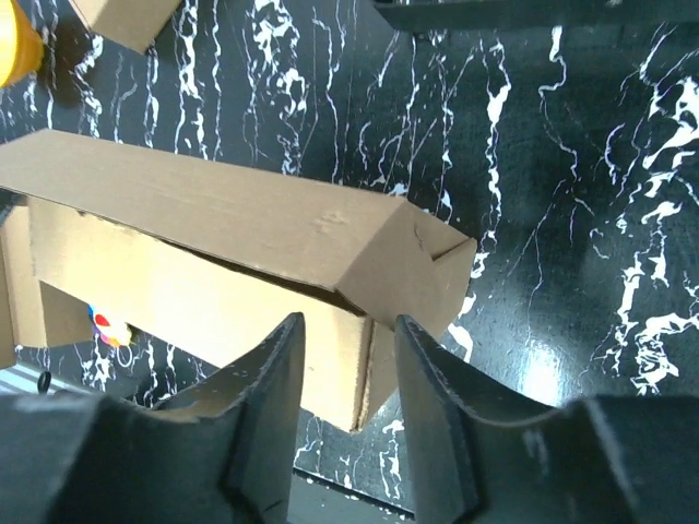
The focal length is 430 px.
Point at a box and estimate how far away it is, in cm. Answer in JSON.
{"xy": [314, 248], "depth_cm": 16.6}
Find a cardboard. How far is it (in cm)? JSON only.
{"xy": [132, 22], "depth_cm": 43.7}
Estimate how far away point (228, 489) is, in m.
0.063
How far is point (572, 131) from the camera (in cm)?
30.3
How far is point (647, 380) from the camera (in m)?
0.298
